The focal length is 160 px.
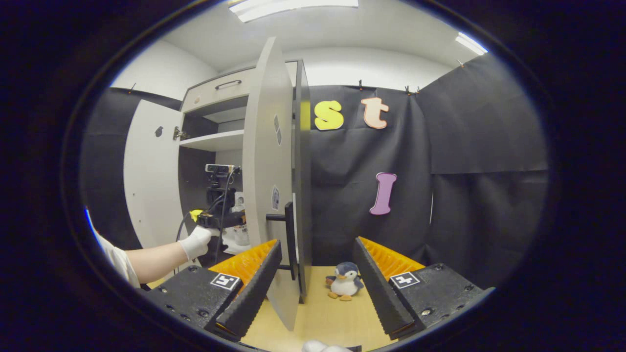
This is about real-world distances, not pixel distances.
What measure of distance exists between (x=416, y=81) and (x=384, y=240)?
56.98 inches

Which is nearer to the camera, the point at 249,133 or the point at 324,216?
the point at 249,133

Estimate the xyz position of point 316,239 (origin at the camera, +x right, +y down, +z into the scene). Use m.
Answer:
(0.020, 0.449, 0.955)

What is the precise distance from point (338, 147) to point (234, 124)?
614 mm

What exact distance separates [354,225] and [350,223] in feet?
0.102

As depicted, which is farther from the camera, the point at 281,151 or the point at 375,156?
the point at 375,156

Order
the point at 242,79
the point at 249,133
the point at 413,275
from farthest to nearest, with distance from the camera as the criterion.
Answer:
the point at 242,79 → the point at 249,133 → the point at 413,275

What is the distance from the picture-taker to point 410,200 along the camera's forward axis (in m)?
0.880

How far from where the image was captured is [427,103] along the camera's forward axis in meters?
0.739

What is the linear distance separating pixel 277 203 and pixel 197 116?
2.038 feet

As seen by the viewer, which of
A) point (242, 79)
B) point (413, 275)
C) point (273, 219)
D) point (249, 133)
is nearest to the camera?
point (413, 275)

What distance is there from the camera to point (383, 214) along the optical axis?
0.912m

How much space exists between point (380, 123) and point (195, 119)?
1038 mm

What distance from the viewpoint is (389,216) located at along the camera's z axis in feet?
2.974

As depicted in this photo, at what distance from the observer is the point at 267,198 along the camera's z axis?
0.692ft

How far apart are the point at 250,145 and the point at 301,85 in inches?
13.95

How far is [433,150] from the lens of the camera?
0.799 metres

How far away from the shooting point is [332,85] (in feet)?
2.966

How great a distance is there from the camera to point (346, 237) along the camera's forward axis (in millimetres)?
941

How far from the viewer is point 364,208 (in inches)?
36.45

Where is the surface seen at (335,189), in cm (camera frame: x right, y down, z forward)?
(13.4, 7.2, 93.8)

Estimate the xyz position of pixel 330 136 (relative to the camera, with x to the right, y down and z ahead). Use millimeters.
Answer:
(109, -301, 919)

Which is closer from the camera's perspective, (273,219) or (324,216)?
(273,219)
